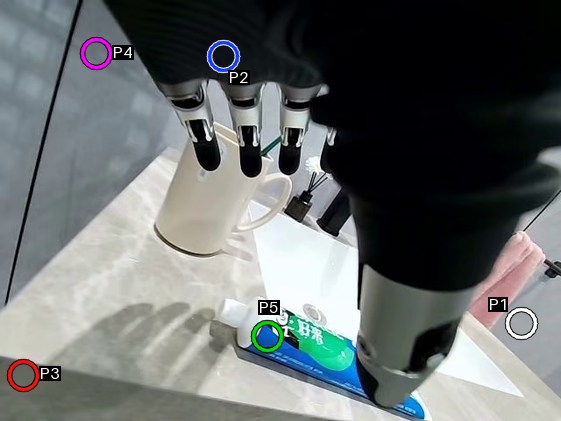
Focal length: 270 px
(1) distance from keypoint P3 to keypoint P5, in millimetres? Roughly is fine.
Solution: 127 mm
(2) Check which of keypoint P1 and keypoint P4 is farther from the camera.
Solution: Keypoint P1
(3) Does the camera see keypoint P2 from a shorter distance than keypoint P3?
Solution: Yes
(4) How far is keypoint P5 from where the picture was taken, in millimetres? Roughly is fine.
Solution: 191 mm
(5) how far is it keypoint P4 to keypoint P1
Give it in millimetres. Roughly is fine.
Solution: 1523 mm
